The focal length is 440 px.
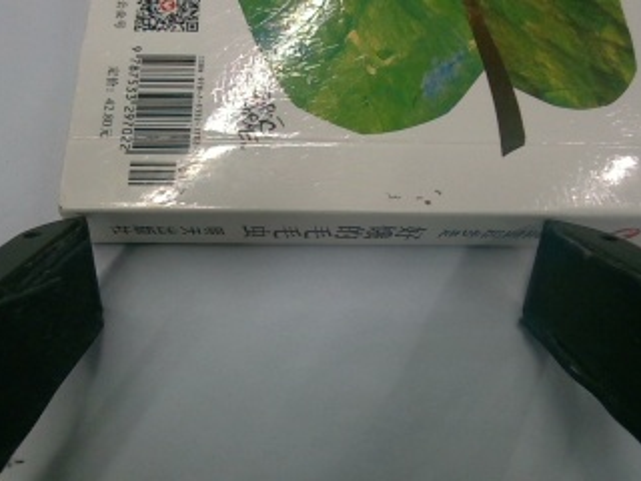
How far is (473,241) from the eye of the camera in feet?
0.333

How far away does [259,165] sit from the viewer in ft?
0.290

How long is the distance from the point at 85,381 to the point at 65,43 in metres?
0.096

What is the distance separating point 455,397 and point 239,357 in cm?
4.6

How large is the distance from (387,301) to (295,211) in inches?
1.19

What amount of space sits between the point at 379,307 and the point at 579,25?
0.081m

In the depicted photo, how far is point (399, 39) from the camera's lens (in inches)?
3.96

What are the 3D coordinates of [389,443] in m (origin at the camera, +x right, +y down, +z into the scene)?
(0.014, 0.040, 0.087)

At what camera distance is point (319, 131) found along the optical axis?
3.62 inches

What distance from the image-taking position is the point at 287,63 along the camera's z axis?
0.315 ft

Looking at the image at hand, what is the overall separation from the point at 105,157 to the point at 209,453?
63 millimetres

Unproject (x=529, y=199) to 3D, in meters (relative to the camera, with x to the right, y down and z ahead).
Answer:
(0.042, -0.008, 0.090)

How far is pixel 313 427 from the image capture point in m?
0.087

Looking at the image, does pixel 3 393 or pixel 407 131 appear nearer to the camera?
pixel 3 393

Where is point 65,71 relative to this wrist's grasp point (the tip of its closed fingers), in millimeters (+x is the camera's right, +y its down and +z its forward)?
(-72, -49, 3)

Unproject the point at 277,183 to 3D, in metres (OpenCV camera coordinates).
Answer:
(-0.009, -0.012, 0.088)

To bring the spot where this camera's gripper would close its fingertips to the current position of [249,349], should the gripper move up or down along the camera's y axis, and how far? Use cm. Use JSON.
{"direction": "down", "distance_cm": 2.1}

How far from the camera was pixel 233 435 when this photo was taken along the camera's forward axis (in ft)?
0.278

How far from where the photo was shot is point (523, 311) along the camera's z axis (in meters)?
0.098

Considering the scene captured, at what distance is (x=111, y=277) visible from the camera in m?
0.094

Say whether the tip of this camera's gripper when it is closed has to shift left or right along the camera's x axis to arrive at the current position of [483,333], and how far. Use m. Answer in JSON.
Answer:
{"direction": "right", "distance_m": 0.035}

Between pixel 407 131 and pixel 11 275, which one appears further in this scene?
pixel 407 131

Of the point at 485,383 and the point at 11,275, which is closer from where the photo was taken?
the point at 11,275

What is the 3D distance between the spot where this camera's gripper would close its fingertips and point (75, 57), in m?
0.089

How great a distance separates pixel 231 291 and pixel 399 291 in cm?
3.8
